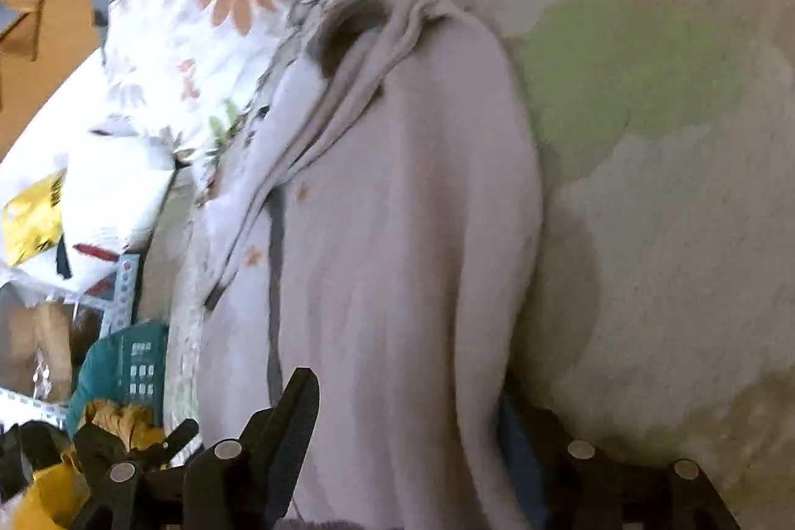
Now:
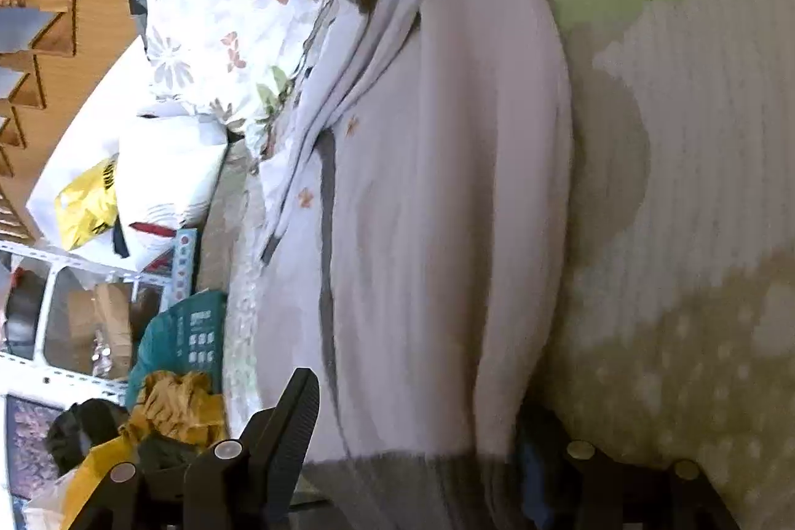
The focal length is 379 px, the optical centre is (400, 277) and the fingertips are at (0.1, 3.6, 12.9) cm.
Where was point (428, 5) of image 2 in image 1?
[393, 78]
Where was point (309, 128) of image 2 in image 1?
[260, 187]
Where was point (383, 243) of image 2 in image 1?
[335, 326]
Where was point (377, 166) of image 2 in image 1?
[328, 240]
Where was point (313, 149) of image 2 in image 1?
[262, 205]
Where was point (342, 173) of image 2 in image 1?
[291, 239]
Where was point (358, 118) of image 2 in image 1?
[310, 186]
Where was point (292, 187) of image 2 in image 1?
[240, 241]
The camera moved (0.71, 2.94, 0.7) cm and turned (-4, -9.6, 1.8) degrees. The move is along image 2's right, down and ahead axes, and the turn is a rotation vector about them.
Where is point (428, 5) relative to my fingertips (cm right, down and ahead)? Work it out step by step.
In image 1: (393, 78)
Lens distortion: too large to triangulate
Estimated depth ~ 16.6 cm
Right of the camera ~ 1.5 cm
Down from the camera ~ -14.7 cm
From the fingertips = (right, down, depth) - fingertips = (1.5, -14.7, 16.6) - (0.1, 3.6, 12.9) = (1.4, -18.3, 3.7) cm
Between the fingers? no
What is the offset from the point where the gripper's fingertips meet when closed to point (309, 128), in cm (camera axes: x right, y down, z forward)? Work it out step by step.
In image 1: (260, 187)
Lens distortion: too large to triangulate
Estimated depth ~ 27.8 cm
Right of the camera ~ -7.2 cm
Down from the camera ~ -11.8 cm
From the fingertips = (right, down, depth) - fingertips = (-7.2, -11.8, 27.8) - (0.1, 3.6, 12.9) = (-7.3, -15.4, 14.9) cm
Between the fingers? no
